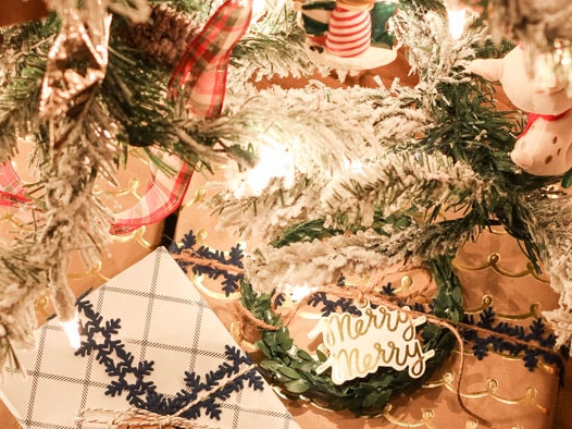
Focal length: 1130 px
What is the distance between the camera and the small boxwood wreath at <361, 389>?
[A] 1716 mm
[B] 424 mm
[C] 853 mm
[C]
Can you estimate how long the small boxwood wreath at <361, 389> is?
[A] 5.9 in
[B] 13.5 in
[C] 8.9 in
[A]
